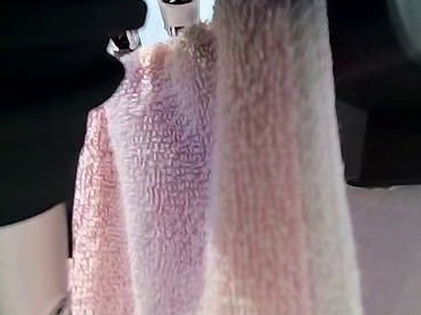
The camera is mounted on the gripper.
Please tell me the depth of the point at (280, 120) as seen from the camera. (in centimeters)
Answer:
8.5 centimeters
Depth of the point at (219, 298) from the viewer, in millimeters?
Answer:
91 millimeters
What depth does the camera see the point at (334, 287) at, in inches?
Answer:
3.4 inches
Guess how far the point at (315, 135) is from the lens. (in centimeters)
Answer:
8.8 centimeters
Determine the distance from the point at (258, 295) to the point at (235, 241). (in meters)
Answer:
0.014 meters
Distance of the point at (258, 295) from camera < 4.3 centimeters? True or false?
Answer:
False
